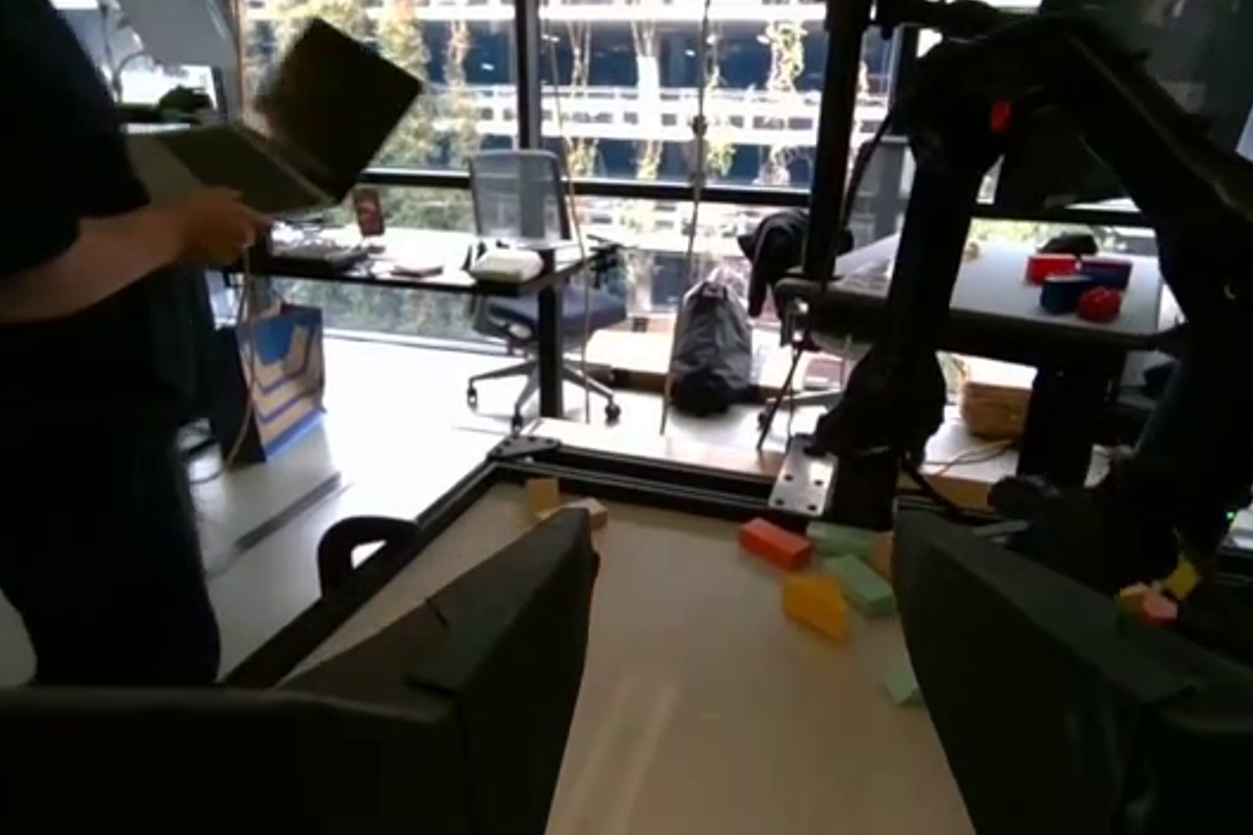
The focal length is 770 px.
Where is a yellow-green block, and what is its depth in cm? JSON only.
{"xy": [869, 594], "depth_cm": 60.3}
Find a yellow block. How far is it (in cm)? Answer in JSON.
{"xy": [812, 589], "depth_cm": 59.5}
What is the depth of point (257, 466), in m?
2.838
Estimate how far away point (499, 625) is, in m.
0.071
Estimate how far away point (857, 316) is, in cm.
101.2
